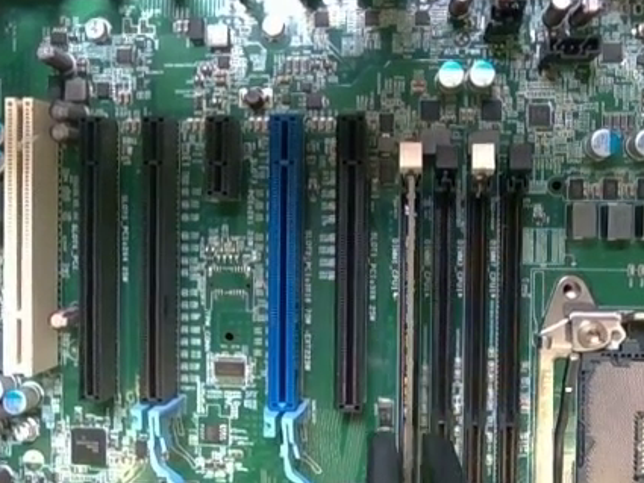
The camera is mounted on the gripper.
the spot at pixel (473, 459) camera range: 7 in
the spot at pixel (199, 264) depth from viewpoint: 8 in
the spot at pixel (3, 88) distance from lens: 8 in
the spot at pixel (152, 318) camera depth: 8 in
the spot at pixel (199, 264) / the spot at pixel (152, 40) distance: 3 in
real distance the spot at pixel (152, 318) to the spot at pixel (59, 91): 3 in
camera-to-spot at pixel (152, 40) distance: 8 in
